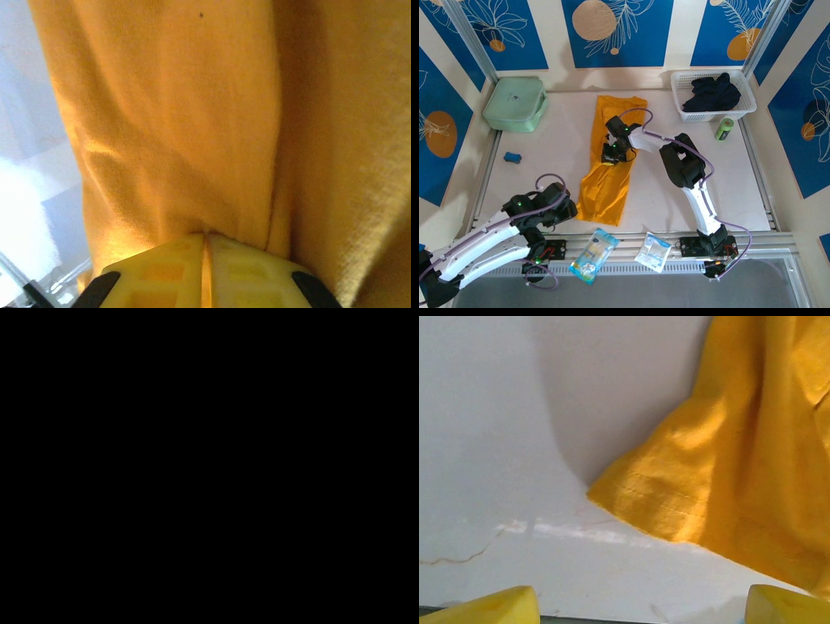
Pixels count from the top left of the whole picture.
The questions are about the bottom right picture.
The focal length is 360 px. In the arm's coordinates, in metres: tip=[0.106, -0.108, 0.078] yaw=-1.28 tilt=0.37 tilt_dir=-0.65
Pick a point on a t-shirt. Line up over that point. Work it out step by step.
T-shirt: pixel (754, 462)
Where the gripper would land: (594, 517)
Error right in the picture ≈ 0.073 m
Error up in the picture ≈ 0.021 m
Picture right, in the arm's axes = (cos(yaw), sin(yaw)) = (cos(-1.28), sin(-1.28)) = (0.287, -0.958)
Picture up, in the arm's axes = (-sin(yaw), cos(yaw)) = (0.958, 0.287)
Move = error right × picture right + error up × picture up = 0.073 × (0.287, -0.958) + 0.021 × (0.958, 0.287) = (0.041, -0.064) m
New position = tip + move = (0.106, -0.108) + (0.041, -0.064) = (0.147, -0.172) m
Distance to move = √(0.041² + (-0.064)²) = 0.076 m
Lined up to begin with (within 0.02 m)? 0.076 ≥ 0.02, so no
